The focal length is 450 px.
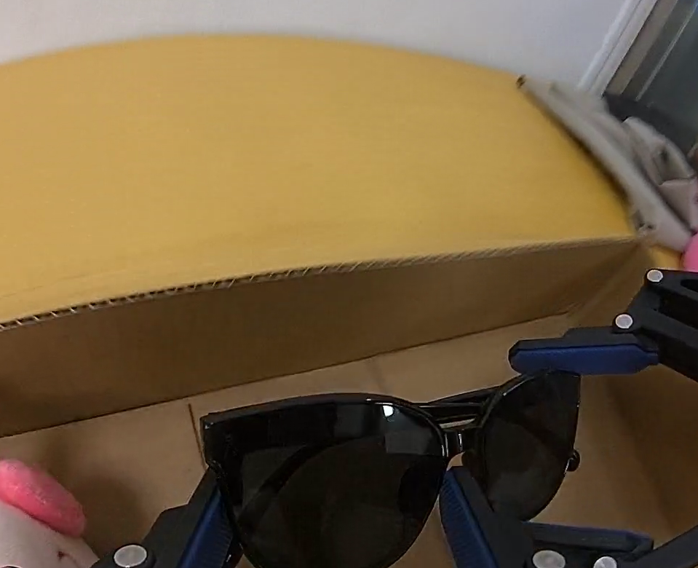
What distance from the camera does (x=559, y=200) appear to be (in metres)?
0.43

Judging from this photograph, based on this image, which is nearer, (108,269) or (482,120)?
(108,269)

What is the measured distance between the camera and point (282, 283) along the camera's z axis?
0.542 feet

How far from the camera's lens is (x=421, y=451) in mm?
108

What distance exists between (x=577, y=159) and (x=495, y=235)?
0.27 m

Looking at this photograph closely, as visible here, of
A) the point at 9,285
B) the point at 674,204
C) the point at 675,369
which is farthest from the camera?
the point at 674,204

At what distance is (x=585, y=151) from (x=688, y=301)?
19.20 inches

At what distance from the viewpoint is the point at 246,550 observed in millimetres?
100

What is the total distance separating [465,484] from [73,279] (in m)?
0.25

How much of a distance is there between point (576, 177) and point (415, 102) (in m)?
0.21

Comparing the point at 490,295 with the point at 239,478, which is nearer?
the point at 239,478

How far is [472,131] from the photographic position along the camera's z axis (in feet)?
1.54

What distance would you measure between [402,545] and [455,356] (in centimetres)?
16.2

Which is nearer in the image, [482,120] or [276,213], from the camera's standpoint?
[276,213]

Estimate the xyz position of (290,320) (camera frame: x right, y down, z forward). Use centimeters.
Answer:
(-2.5, 1.5, 18.7)

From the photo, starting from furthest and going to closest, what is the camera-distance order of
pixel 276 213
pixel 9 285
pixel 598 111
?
pixel 598 111
pixel 276 213
pixel 9 285

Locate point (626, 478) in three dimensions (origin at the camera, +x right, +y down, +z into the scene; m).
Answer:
(0.187, 0.122, 0.235)

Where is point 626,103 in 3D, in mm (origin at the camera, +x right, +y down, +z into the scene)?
(463, -322, 607)

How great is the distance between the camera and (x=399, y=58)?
0.56 meters

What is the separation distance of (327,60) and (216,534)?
0.53 metres

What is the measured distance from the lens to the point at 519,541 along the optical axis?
0.07 m

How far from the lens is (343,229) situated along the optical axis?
12.39 inches

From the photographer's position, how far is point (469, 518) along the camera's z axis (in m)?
0.09
